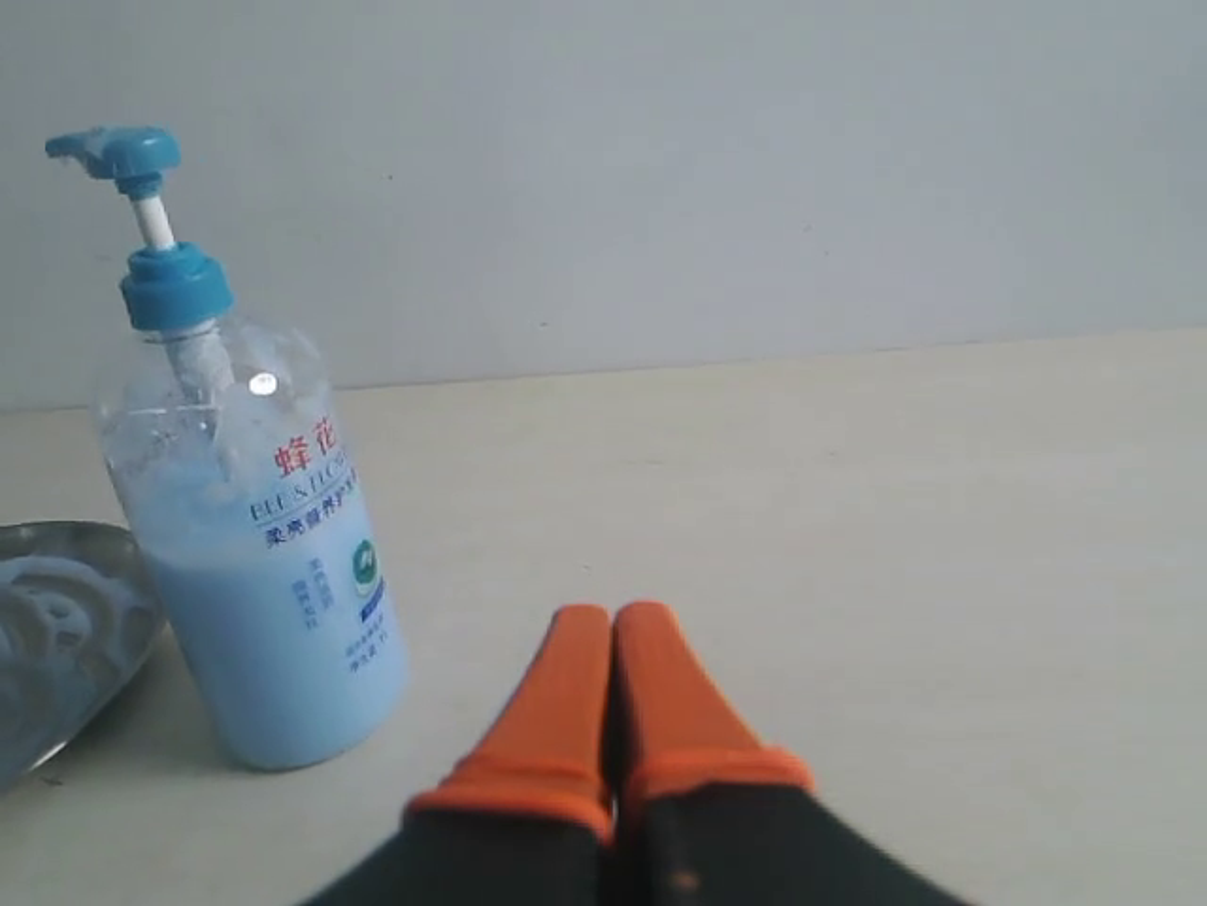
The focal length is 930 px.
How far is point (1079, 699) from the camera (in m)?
0.393
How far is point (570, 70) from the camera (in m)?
0.619
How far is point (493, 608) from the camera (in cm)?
48.7
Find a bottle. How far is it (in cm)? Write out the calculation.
Pixel: (263, 548)
Edges: (128, 126), (318, 761)
Size in the image = √((318 - 128)² + (761 - 126)²) = 663 px
Real size ≈ 26.4 cm
Depth = focal length × real size / size in the image = 930 × 26.4 / 663 = 37.0 cm
